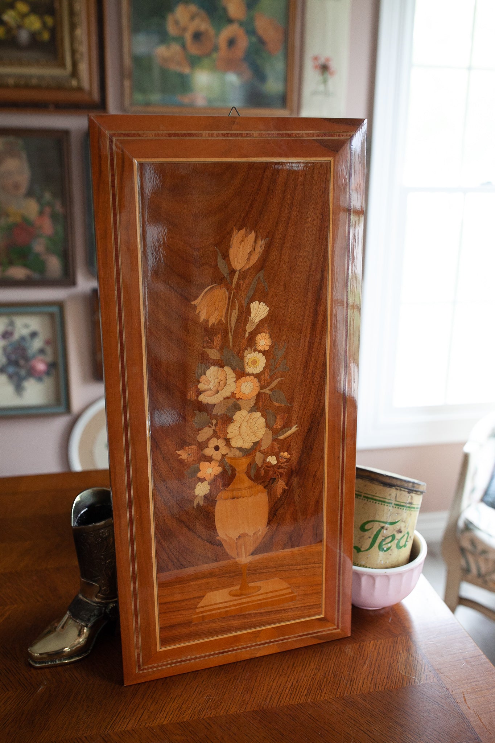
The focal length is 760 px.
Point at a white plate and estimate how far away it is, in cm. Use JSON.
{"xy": [90, 440], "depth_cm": 198.7}
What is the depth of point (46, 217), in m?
1.824
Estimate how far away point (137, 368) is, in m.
0.707
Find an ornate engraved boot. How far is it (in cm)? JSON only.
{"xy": [91, 585], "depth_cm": 78.8}
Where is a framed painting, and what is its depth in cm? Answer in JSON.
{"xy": [228, 379], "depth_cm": 73.5}
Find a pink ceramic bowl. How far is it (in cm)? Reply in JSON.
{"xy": [388, 579], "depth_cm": 82.3}
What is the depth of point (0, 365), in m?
1.898
